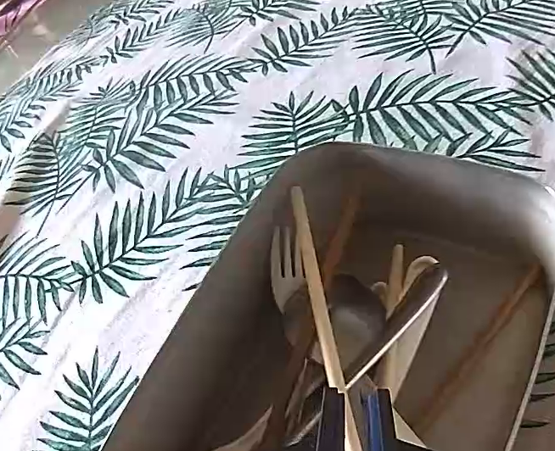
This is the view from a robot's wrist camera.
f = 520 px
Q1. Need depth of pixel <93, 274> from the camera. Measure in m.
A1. 0.299

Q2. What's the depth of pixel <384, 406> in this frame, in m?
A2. 0.110

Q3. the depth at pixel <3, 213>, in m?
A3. 0.377

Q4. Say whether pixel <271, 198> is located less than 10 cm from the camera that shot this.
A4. no

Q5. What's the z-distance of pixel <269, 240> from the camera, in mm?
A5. 223

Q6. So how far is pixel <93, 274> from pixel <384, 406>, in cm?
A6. 23.2

